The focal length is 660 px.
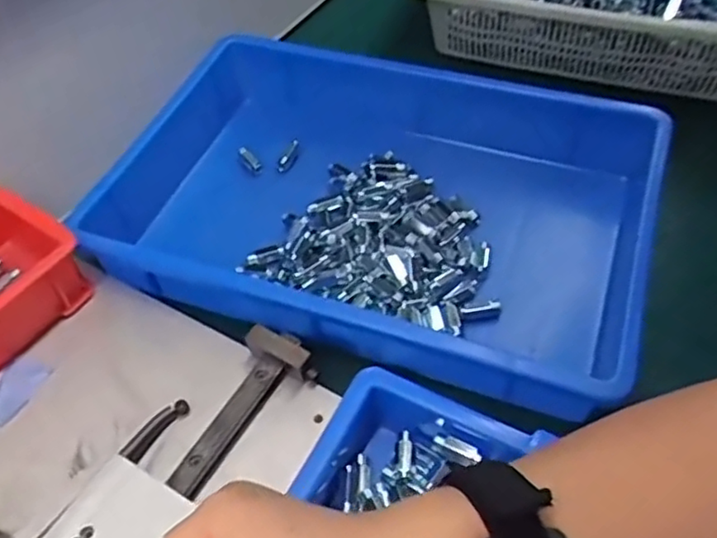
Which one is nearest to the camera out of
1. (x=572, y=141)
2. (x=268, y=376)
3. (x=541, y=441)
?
(x=541, y=441)

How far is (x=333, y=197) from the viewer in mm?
512

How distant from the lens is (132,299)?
443 millimetres

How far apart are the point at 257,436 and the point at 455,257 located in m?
0.182

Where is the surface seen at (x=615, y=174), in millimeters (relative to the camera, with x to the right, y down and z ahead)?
(195, -72, 497)

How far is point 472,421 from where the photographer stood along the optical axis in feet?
1.167

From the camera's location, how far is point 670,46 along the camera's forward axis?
0.524 meters

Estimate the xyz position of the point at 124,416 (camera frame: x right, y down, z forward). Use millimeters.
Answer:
(-139, 87, 388)

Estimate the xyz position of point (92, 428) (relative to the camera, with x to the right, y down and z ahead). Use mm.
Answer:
(-156, 94, 384)

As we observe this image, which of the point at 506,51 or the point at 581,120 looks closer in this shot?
the point at 581,120

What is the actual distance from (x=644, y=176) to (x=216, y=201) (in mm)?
321

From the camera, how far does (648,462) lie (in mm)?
282

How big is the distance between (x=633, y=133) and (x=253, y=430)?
32.6cm

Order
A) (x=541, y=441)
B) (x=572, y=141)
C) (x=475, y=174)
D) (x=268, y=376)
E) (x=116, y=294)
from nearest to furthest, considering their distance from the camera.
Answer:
(x=541, y=441), (x=268, y=376), (x=116, y=294), (x=572, y=141), (x=475, y=174)

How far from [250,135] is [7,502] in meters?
0.328

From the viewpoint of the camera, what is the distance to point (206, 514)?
0.824 ft

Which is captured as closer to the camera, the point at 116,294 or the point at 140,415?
the point at 140,415

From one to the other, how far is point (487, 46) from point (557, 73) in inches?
2.63

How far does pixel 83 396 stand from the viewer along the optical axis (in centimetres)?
40.4

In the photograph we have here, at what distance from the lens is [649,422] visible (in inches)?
11.43

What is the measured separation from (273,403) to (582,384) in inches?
6.79

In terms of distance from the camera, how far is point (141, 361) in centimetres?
41.0
